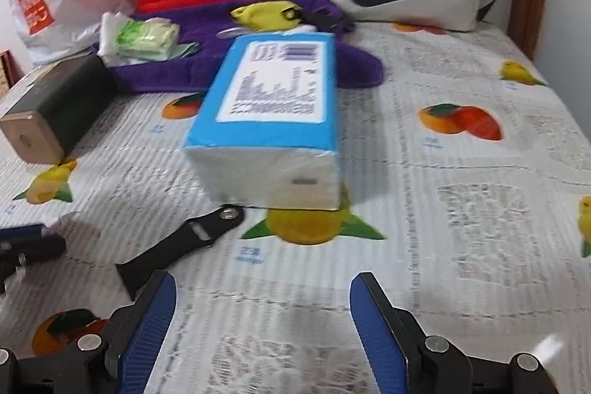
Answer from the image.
1. Is the blue-and-white soft tissue pack's width bigger than 5 cm? Write 1 for yes and 0 for no.
1
2. The purple towel at 359,69 is how far from the blue-and-white soft tissue pack at 260,144?
roughly 18.0 cm
3. How far is the blue-and-white soft tissue pack from me, looking through this camera?
roughly 18.1 cm
